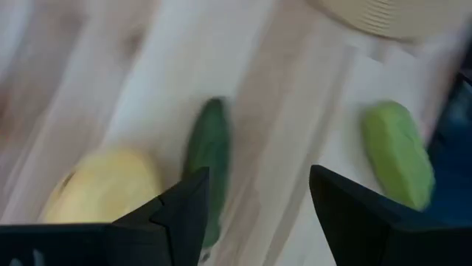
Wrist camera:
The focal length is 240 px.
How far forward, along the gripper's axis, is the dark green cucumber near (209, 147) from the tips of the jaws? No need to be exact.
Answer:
8 cm
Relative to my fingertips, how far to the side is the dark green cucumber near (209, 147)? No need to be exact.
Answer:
3 cm to the left
